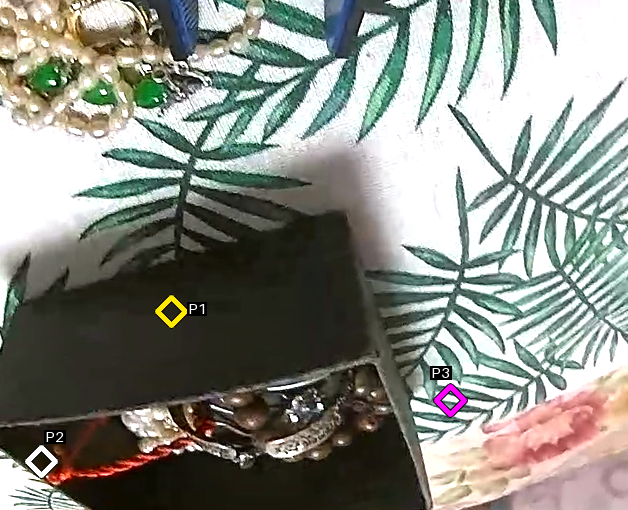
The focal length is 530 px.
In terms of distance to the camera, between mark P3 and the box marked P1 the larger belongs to mark P3.
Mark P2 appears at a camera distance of 16.3 centimeters.
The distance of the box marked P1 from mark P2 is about 8.2 centimeters.
